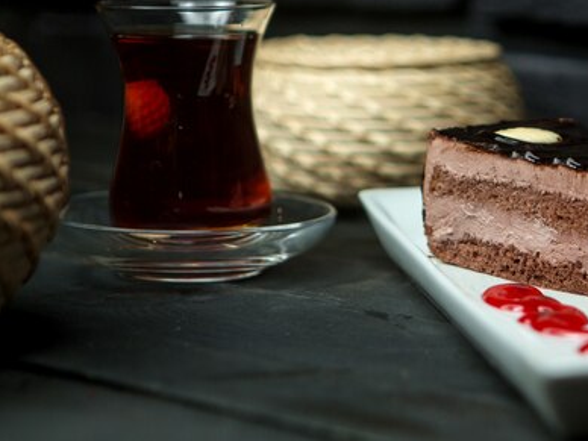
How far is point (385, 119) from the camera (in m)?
0.99
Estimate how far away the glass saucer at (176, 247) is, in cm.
85.5
